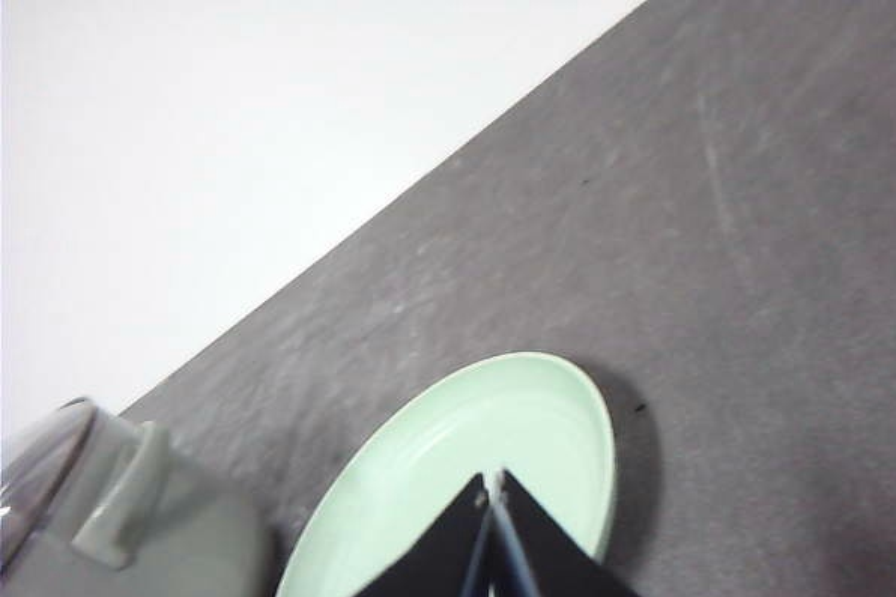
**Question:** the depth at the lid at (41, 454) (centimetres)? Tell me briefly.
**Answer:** 44.5 cm, roughly.

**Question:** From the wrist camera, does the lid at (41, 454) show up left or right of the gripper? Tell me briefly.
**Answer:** Going by the photo, left.

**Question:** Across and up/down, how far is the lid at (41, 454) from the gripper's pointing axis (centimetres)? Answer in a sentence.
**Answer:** You'd move 29.5 cm to the left and 14.7 cm down.

